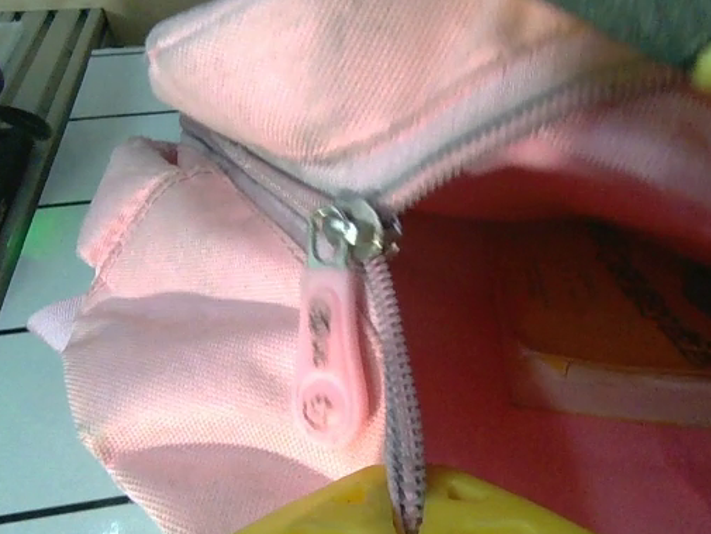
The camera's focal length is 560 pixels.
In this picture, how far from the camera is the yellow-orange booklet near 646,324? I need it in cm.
18.6cm
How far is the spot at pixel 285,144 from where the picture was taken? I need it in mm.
94mm
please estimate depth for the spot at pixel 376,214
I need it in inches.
3.4in
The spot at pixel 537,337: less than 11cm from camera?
no
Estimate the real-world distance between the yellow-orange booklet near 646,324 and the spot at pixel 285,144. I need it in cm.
15.1cm
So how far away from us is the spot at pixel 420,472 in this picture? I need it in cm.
7.6cm
